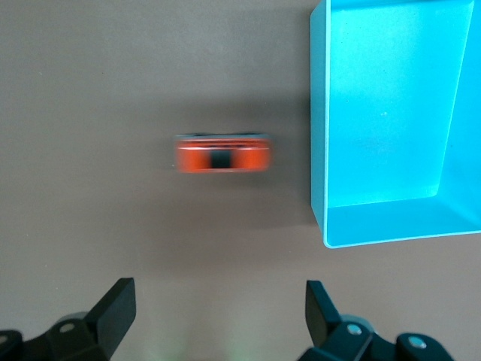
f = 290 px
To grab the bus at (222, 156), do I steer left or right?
Left
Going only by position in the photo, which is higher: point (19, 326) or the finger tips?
The finger tips
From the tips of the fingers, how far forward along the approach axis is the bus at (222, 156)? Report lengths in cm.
~25.9 cm
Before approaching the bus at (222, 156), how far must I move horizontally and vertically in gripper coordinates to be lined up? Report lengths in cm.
1.4 cm to the left / 6.7 cm up
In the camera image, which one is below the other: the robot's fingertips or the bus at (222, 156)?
The robot's fingertips
